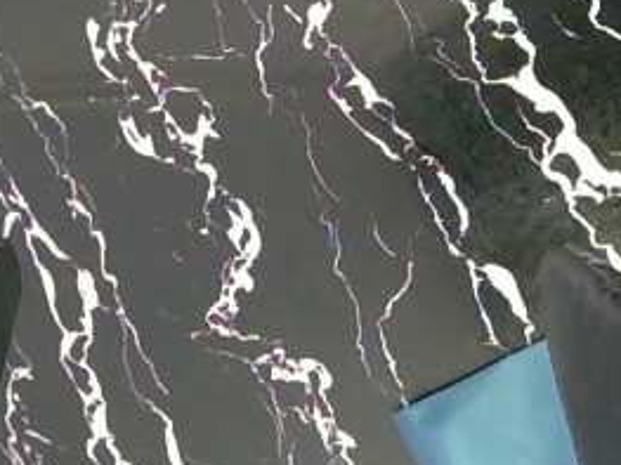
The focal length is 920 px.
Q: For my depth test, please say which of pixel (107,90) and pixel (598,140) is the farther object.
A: pixel (107,90)
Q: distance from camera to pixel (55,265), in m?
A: 0.497 m
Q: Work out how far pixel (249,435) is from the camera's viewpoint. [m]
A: 0.450 m
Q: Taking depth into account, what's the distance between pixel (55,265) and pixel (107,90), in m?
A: 0.102 m
